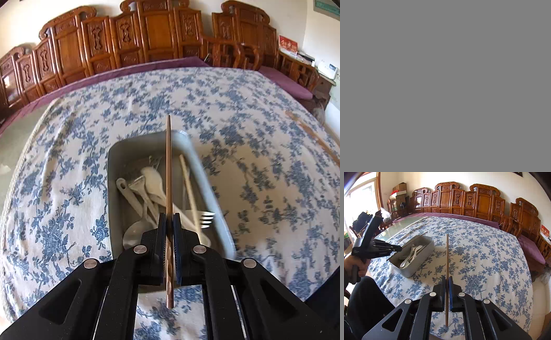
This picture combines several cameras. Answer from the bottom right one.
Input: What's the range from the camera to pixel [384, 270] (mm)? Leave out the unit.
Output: 297
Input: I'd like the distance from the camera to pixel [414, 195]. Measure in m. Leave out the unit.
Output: 1.39
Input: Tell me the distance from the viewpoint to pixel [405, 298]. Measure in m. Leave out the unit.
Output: 0.22
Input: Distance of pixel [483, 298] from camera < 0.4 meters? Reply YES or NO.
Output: YES
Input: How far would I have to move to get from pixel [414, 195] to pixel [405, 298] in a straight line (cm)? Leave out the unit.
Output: 218
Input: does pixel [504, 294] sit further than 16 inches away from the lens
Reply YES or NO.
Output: NO
